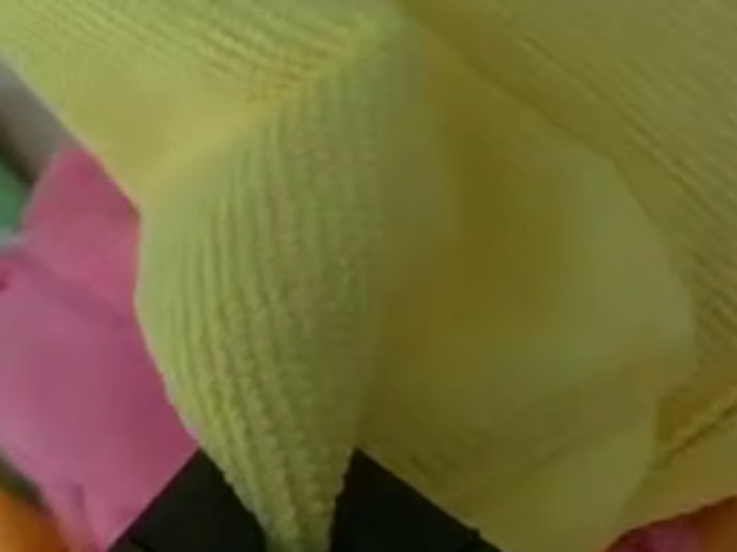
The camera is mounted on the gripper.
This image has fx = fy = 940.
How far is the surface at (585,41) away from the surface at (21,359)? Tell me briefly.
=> Estimated: 0.138 meters.
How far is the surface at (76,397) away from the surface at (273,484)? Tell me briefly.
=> Estimated: 0.125 meters.
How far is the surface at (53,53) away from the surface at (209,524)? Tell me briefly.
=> Estimated: 0.074 meters.
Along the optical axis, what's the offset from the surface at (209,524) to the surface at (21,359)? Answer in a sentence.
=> The surface at (21,359) is farther by 0.136 meters.
